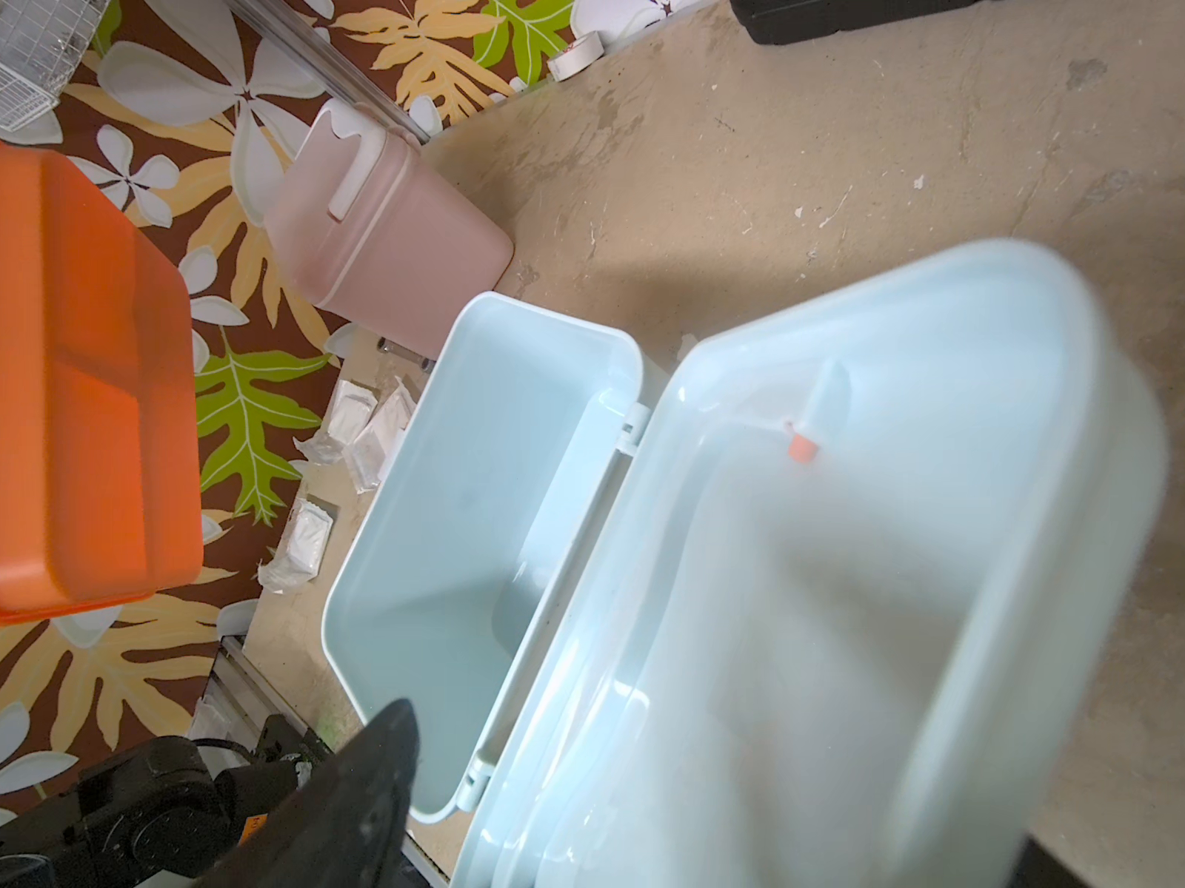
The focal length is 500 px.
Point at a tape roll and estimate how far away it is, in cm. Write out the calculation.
Location: (587, 47)
Edge pixels: (551, 74), (600, 40)
Size in pixels = √((600 − 551)² + (74 − 40)²) = 60 px
True size ≈ 6.2 cm
Depth = focal length × true size / size in pixels = 500 × 6.2 / 60 = 51.7 cm
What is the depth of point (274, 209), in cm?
51.3
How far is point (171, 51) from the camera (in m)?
0.583
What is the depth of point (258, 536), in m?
0.685
